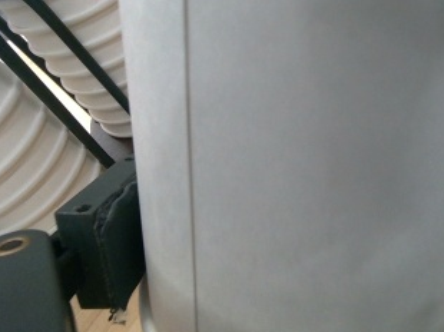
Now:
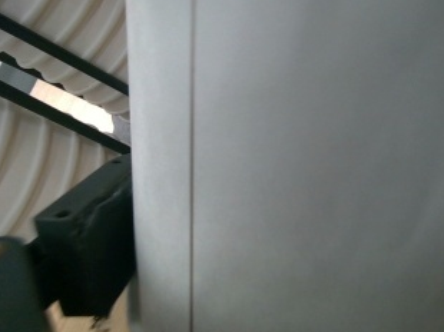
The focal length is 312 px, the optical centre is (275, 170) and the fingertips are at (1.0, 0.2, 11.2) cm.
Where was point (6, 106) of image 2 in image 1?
[14, 83]
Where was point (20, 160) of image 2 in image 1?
[9, 138]
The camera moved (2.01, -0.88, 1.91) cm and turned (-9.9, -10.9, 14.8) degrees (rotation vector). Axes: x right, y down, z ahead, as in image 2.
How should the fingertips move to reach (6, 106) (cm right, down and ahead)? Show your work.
Same point in image 1: (14, 83)
Lens distortion: small
With the camera's turn undone = (14, 83) rotated by (9.9, 10.9, -14.8) degrees = (75, 96)
Disparity in x = 75 - 6 = 69 px
Pixels from centre = 75 - 275 = -200 px
Depth = (focal length * move right - pixels from centre * move ahead) / disparity = (312 * 2.01 - (-200) * 1.91) / 69 = (627.12 - (-382)) / 69 = 1009.12 / 69 = 14.6 cm
Right of the camera = (x - centre x) * depth / focal length = (6 - 275) * 14.6 / 312 = -12.6 cm
Down from the camera = (y - centre y) * depth / focal length = (106 - 170) * 14.6 / 312 = -3.0 cm
From the fingertips = (right, down, depth) - fingertips = (-12.6, -3.0, 14.6) - (1.0, 0.2, 11.2) = (-13.6, -3.2, 3.4) cm
Between the fingers? no
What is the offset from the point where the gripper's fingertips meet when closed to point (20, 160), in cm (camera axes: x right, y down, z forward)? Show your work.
Same point in image 1: (9, 138)
Lens distortion: small
With the camera's turn undone = (9, 138) rotated by (9.9, 10.9, -14.8) degrees = (89, 145)
Disparity in x = 89 - 20 = 69 px
Pixels from centre = 89 - 275 = -186 px
Depth = (focal length * move right - pixels from centre * move ahead) / disparity = (312 * 2.01 - (-186) * 1.91) / 69 = (627.12 - (-355.26)) / 69 = 982.38 / 69 = 14.2 cm
Right of the camera = (x - centre x) * depth / focal length = (20 - 275) * 14.2 / 312 = -11.6 cm
Down from the camera = (y - centre y) * depth / focal length = (160 - 170) * 14.2 / 312 = -0.5 cm
From the fingertips = (right, down, depth) - fingertips = (-11.6, -0.5, 14.2) - (1.0, 0.2, 11.2) = (-12.6, -0.7, 3.0) cm
Between the fingers? no
